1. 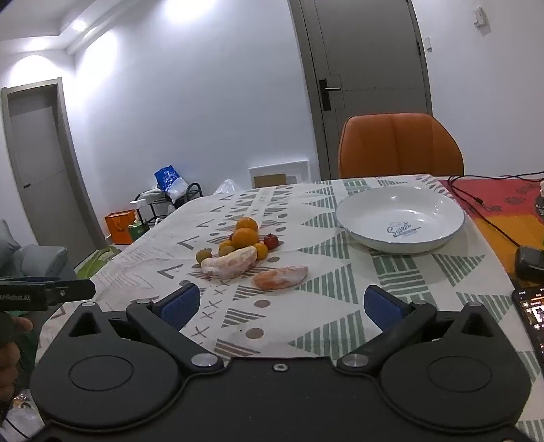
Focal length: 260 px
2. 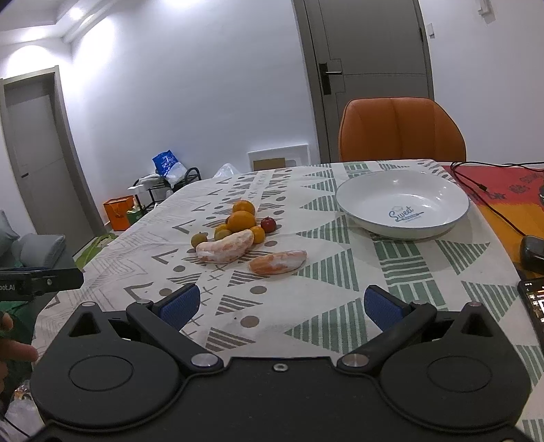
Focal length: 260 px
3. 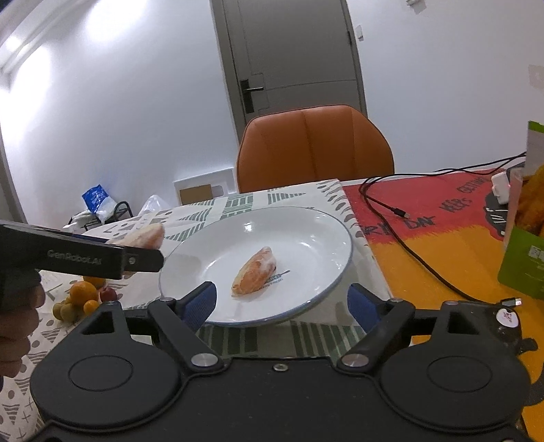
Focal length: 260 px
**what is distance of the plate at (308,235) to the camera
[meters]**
0.30

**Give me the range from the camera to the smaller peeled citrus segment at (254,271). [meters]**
0.26

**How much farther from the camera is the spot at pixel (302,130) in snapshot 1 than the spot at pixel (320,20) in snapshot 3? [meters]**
0.46

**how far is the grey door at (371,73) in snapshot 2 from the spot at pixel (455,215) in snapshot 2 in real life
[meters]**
1.60

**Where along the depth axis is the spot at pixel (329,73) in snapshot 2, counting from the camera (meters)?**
1.52

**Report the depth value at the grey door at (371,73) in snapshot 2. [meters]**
1.45

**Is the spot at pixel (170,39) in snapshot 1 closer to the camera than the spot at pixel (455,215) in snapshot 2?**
Nope

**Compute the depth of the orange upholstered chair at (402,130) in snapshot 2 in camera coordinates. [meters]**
0.80

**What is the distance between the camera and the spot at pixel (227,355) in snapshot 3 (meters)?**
0.19

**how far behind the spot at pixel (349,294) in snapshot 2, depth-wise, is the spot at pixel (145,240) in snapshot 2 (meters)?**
0.20

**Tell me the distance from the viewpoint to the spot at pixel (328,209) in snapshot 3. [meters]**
0.38

